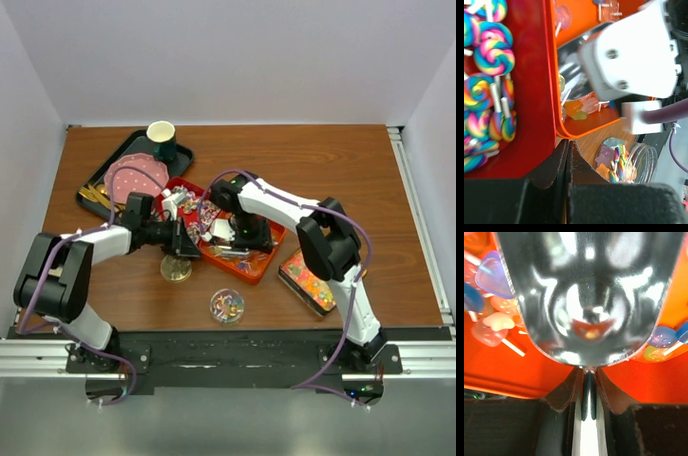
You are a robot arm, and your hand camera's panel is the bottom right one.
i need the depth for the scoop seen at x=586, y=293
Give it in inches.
3.0 in
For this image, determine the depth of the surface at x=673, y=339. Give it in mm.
132 mm
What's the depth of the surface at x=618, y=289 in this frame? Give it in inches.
3.0 in
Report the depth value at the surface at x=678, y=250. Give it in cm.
6.3 cm
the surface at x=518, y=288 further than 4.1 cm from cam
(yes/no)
Yes
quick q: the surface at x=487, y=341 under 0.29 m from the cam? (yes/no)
Yes
